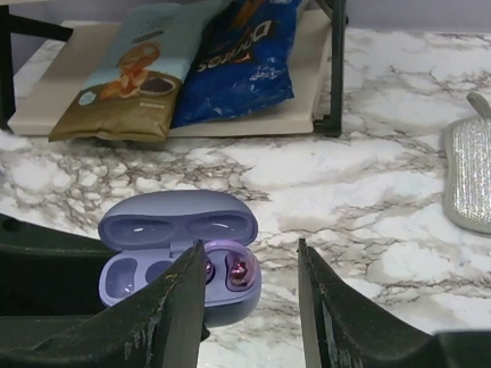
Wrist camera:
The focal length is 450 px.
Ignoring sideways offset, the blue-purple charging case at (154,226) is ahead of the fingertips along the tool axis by 1in.
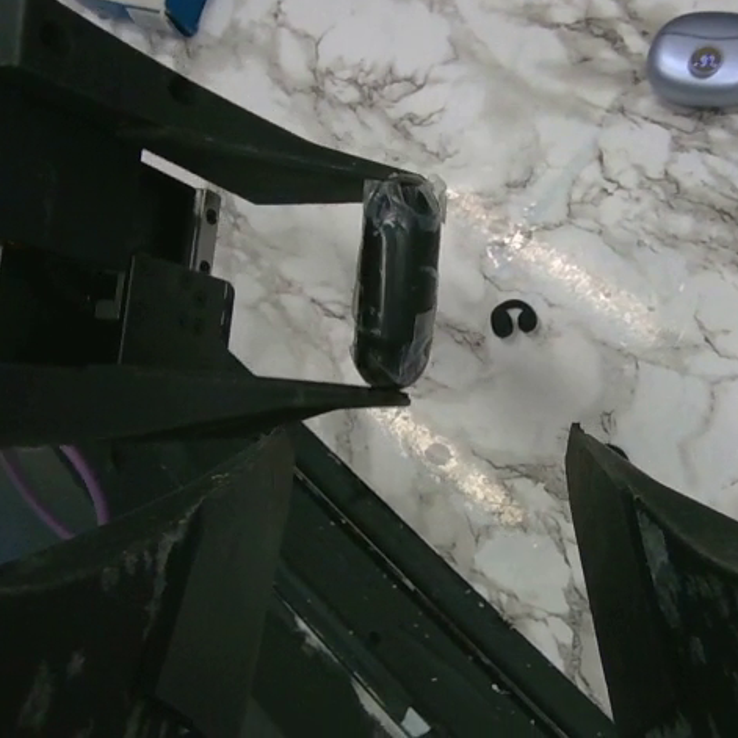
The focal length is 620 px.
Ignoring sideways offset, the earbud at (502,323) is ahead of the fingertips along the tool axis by 7in.
